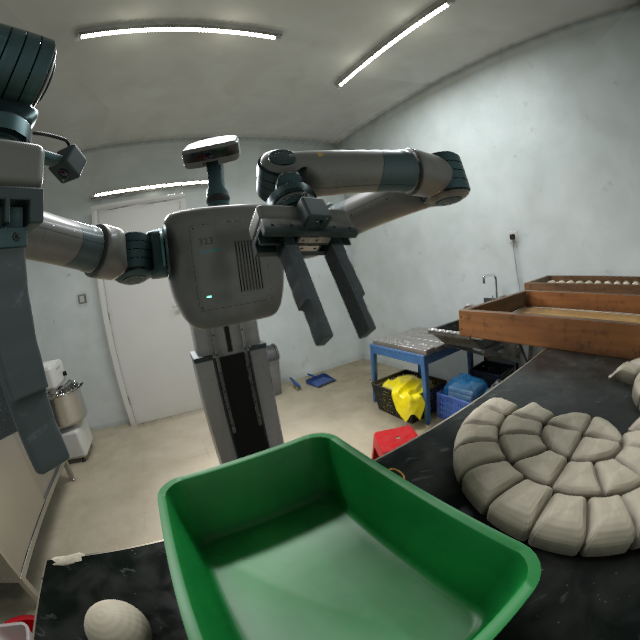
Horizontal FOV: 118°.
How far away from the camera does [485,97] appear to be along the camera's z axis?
5.527 ft

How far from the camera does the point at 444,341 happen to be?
192.1 cm

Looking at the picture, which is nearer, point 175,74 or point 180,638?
point 180,638

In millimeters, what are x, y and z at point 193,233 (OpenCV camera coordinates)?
(-295, -202, 664)

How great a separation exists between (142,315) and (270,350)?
4.087 feet

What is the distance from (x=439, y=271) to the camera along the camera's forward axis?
8.383 ft

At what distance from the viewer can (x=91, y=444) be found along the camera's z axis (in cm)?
204.3

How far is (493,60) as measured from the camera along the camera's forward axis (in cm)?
148.5

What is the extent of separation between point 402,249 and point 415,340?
1.091 meters

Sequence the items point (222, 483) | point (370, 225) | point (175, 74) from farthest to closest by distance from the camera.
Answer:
point (175, 74), point (370, 225), point (222, 483)

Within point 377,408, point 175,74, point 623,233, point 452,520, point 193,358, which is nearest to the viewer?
point 452,520

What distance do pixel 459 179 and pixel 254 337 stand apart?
2.393 feet

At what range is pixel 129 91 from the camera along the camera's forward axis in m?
1.522

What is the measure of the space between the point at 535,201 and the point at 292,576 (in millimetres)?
2308

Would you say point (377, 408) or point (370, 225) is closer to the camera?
point (370, 225)

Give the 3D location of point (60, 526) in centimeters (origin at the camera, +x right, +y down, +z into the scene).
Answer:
(-148.8, 118.4, 104.7)

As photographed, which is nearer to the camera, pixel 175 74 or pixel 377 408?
pixel 175 74

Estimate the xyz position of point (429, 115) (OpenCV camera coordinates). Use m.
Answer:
(0.953, -1.781, 2.183)

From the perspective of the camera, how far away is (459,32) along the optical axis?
1287 mm

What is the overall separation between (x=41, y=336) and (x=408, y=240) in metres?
3.597

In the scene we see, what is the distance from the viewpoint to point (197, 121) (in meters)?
2.290

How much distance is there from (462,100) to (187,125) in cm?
241.1

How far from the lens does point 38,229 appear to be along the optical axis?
0.351 m
